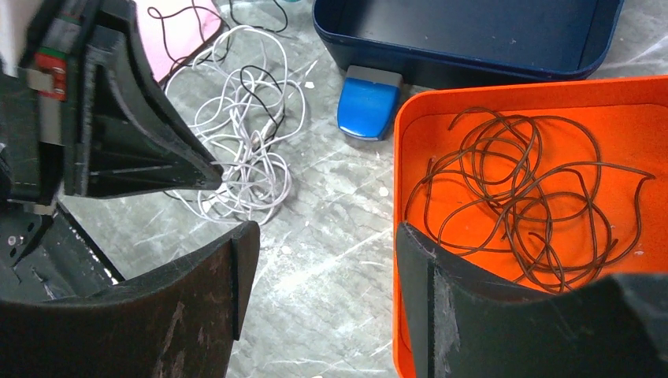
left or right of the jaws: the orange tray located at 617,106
Right.
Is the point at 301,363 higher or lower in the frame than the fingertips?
Lower.
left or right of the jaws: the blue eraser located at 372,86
Right.
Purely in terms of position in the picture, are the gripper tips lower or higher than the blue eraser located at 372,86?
Lower.
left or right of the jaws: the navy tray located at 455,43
Right.
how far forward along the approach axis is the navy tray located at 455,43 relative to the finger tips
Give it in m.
0.172 m.
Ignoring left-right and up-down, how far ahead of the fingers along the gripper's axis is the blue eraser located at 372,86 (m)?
0.142 m.
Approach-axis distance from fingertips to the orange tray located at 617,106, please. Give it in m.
0.109 m.
